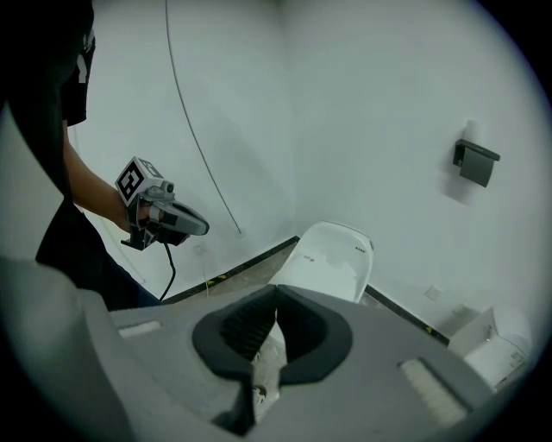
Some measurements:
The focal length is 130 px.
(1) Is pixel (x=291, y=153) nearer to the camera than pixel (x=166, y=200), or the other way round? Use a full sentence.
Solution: Of the two, pixel (x=166, y=200) and pixel (x=291, y=153), the one nearest the camera is pixel (x=166, y=200).
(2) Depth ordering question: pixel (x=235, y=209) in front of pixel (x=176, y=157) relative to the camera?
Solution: no
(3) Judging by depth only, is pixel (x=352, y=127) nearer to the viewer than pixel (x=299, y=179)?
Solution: yes
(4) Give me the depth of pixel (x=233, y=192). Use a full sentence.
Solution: Relative to the camera, pixel (x=233, y=192) sits at a depth of 35.7 inches.
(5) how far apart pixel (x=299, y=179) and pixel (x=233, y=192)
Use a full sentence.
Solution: In the real scene, pixel (x=299, y=179) and pixel (x=233, y=192) are separated by 22.9 inches, point to point.
